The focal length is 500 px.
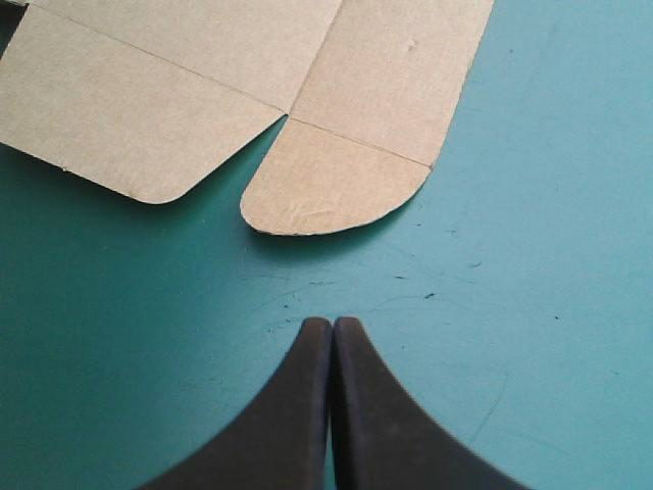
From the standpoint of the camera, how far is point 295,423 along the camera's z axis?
0.076 metres

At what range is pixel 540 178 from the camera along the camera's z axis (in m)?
0.278

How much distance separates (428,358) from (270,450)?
182 mm

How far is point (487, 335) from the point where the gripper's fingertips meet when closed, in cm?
14.3

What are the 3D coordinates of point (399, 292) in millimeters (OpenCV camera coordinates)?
(37, 36, 252)

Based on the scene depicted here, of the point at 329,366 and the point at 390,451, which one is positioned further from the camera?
the point at 329,366

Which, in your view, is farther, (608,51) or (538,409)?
(608,51)

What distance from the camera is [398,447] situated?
69 millimetres

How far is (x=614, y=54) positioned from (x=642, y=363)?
7.51 inches

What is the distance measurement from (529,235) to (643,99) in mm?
121

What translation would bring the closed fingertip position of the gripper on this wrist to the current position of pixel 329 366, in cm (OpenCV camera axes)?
(-0.1, -0.4, -2.6)

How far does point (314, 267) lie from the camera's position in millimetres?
259

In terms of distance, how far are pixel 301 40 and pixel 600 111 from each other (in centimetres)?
18.3

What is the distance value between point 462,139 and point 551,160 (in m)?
0.050

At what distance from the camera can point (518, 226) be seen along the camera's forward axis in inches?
10.47

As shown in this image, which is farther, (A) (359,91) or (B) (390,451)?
(A) (359,91)

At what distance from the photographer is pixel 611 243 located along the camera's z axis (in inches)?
10.31

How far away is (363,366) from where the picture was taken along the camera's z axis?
0.309 ft

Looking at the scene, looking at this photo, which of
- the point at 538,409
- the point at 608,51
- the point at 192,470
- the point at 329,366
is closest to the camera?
the point at 192,470

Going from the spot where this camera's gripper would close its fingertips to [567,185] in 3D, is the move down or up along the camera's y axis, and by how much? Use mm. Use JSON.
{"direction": "up", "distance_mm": 52}

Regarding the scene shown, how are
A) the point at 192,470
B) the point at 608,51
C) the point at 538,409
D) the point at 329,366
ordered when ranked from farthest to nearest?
1. the point at 608,51
2. the point at 538,409
3. the point at 329,366
4. the point at 192,470

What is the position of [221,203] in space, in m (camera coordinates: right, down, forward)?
(-0.057, -0.010, 0.276)

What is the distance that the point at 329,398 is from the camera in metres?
0.098

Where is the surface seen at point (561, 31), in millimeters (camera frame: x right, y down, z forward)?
(150, -121, 324)

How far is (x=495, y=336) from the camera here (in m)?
0.241

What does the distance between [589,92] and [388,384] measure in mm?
281

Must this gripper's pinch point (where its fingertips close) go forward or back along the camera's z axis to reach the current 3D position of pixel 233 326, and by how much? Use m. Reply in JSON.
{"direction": "forward", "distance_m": 0.125}
